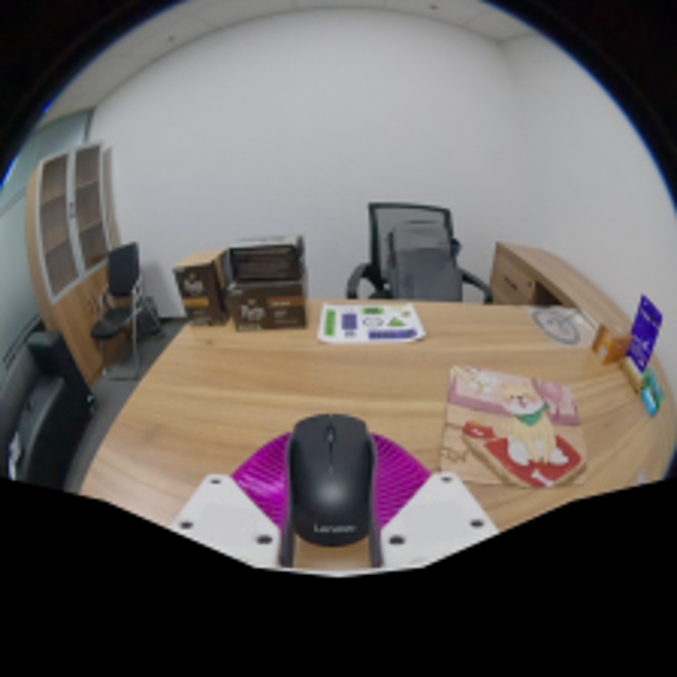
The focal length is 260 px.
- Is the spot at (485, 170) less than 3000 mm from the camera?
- yes
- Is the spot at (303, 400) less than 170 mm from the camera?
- no
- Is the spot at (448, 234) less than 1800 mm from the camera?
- yes
